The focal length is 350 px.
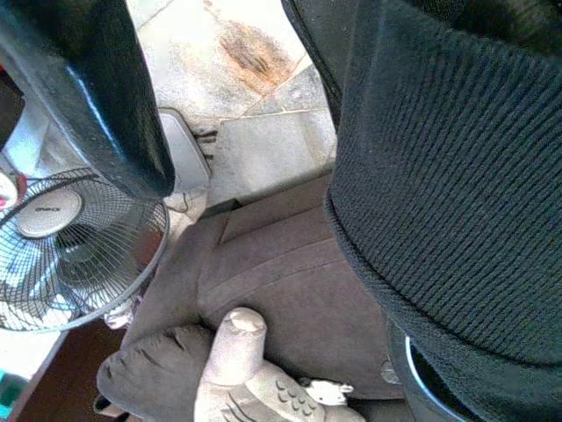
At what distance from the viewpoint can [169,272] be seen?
2.405 ft

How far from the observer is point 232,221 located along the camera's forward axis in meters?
0.754

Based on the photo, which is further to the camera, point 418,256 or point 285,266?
point 285,266

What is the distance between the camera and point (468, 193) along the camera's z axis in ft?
0.202

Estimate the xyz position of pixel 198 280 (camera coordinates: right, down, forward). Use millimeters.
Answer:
(-158, 119, 657)

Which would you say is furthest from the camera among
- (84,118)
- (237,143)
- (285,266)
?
(237,143)

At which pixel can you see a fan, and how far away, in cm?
(70, 256), 56.6 cm

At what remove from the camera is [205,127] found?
762 millimetres

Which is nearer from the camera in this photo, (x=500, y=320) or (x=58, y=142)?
(x=500, y=320)

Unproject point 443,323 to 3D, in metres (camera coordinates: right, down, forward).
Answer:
(0.033, 0.022, 0.071)

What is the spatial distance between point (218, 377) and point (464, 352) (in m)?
0.524

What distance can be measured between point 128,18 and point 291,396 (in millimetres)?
575

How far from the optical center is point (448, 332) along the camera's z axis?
0.232ft

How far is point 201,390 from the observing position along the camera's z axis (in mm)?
538

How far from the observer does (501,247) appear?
2.46 inches

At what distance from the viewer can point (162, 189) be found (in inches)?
3.57

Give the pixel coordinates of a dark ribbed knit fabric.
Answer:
(457,177)

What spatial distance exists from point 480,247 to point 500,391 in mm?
41

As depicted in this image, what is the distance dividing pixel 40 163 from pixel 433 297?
3.374 feet
